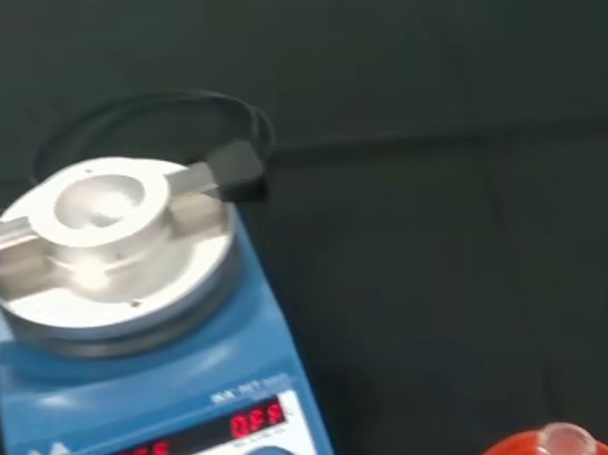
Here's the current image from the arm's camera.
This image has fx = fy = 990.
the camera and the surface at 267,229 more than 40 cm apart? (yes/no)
Yes.
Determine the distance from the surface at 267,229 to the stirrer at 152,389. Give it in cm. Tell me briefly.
They're about 19.6 cm apart.
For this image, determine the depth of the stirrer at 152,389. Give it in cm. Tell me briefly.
55.3 cm.
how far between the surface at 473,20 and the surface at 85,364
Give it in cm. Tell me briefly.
About 52.0 cm, straight-line.
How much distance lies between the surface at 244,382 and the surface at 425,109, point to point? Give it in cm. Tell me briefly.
Roughly 34.6 cm in a straight line.
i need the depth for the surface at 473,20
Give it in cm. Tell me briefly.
That's 91.2 cm.
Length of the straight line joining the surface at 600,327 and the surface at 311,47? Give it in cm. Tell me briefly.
40.0 cm or so.
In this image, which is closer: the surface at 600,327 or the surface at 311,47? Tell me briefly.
Pretty sure it's the surface at 600,327.
